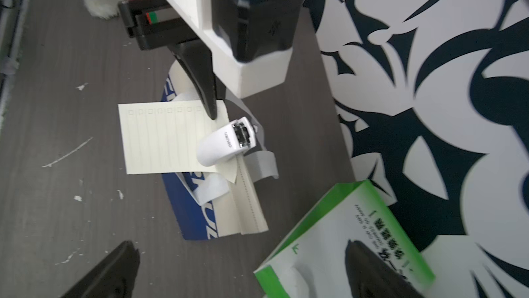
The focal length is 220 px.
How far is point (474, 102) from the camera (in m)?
0.377
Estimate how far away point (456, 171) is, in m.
0.399
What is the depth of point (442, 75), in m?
0.417
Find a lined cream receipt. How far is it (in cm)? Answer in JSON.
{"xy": [163, 127], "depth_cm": 23.5}
